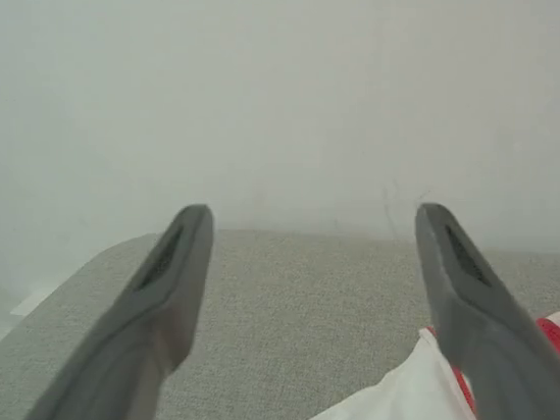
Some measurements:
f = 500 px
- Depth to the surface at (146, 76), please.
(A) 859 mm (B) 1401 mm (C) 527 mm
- C
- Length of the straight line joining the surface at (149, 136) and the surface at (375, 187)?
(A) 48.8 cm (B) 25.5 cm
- B
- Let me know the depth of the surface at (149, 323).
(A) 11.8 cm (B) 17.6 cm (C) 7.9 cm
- C
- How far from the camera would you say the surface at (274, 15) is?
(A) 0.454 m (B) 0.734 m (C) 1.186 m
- A
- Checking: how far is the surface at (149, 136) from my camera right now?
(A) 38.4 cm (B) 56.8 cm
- B
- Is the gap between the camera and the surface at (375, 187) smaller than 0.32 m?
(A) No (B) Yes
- A
